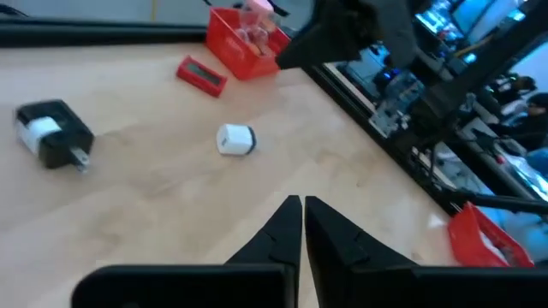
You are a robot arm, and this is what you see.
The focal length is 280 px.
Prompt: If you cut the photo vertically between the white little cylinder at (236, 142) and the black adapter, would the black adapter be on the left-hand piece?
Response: yes

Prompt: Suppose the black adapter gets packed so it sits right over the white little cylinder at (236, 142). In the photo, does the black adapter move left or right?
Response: right

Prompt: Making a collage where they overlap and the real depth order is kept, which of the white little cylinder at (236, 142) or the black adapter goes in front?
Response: the black adapter

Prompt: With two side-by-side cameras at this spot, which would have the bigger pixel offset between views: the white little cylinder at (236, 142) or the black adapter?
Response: the black adapter

